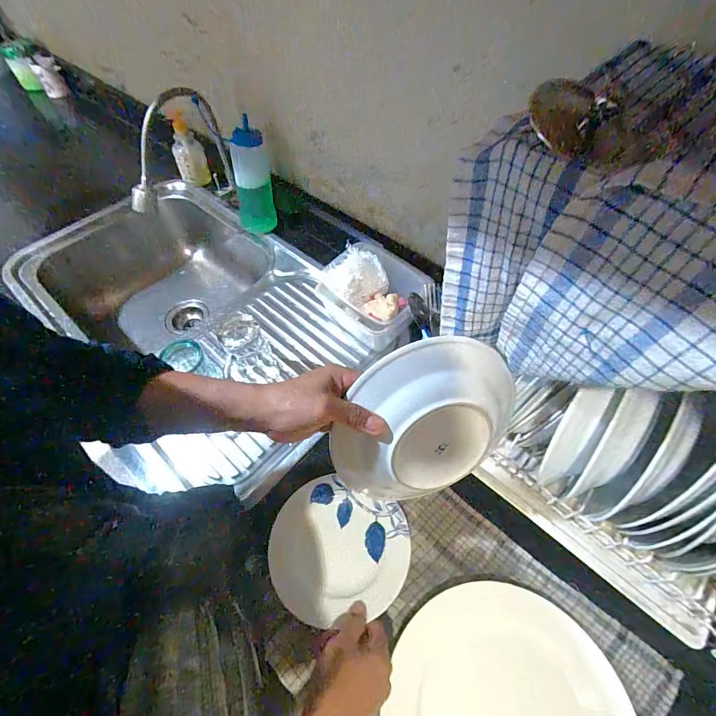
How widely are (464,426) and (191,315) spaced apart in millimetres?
915

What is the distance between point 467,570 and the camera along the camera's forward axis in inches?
19.47

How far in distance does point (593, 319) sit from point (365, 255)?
1.575 ft

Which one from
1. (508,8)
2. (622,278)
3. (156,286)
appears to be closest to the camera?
(622,278)

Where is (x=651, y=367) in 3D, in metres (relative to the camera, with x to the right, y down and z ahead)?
(0.188, 0.006, 0.235)

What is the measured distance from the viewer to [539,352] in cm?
31.7

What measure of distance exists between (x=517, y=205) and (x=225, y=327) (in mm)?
467

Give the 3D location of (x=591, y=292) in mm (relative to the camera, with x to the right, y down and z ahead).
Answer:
(153, -43, 240)

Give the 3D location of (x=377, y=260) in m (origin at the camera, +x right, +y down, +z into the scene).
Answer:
(0.037, -0.180, 0.677)

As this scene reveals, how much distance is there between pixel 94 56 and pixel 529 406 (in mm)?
1461

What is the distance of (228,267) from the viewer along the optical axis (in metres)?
1.080

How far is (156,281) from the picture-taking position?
1.173m

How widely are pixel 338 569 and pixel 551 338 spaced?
0.396m

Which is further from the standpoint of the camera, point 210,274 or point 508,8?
point 210,274

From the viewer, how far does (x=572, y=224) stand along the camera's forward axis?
22.5 cm

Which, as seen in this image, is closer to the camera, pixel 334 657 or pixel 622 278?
pixel 622 278

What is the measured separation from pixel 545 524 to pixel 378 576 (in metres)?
0.235

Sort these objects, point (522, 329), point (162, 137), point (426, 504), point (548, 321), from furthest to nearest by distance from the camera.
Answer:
point (162, 137), point (426, 504), point (522, 329), point (548, 321)

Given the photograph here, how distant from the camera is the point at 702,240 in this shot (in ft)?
0.614

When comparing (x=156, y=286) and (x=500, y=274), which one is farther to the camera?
(x=156, y=286)

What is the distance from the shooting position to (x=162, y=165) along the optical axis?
104.8 centimetres

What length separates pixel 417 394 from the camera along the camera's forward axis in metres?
0.368

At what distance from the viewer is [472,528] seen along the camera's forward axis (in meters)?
0.522
